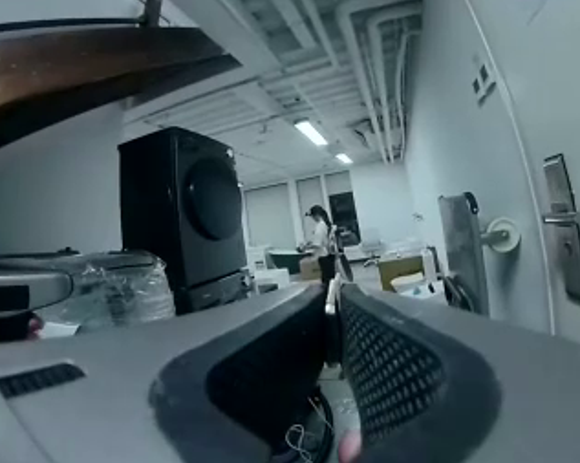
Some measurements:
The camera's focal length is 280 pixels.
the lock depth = 0.46 metres.
